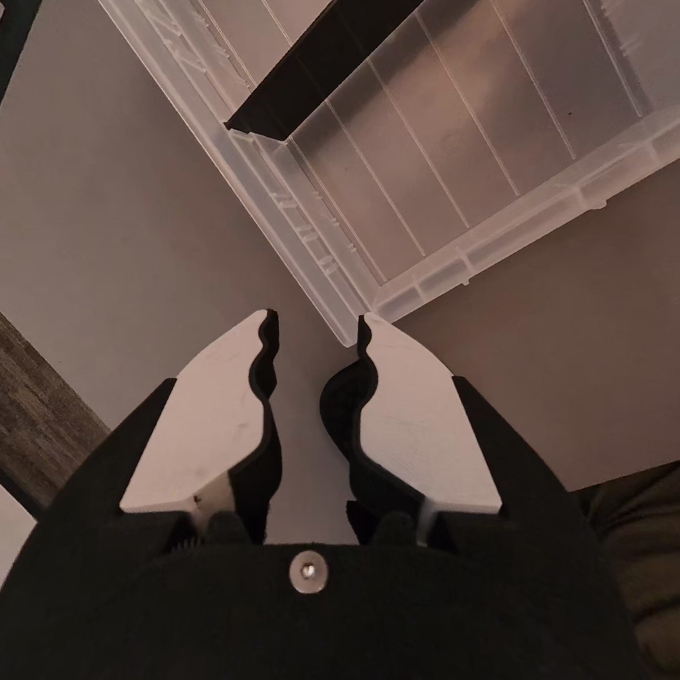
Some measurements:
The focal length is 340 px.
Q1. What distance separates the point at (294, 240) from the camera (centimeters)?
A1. 18.5 cm.

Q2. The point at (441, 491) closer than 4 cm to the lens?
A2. No.

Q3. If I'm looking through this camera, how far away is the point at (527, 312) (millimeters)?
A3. 257 mm.

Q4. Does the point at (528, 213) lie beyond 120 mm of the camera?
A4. Yes.

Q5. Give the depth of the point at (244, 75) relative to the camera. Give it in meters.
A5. 0.237 m.

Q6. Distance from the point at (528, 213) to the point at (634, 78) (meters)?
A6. 0.098 m.

